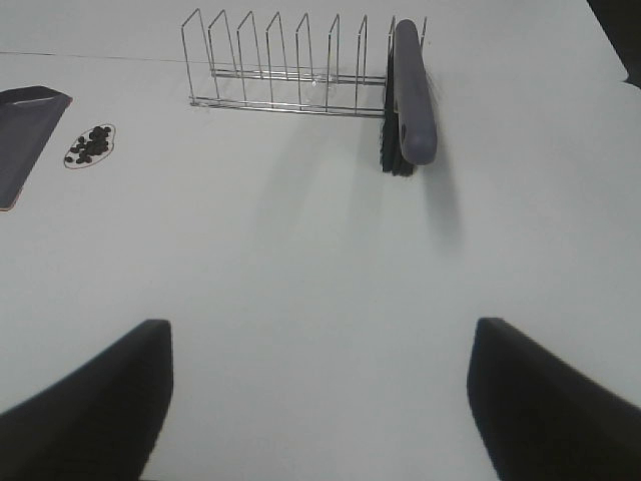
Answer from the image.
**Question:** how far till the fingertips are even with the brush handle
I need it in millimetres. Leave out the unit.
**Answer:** 291

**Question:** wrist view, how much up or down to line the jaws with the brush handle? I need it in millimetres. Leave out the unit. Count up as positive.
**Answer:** 4

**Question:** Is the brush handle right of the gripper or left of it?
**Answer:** right

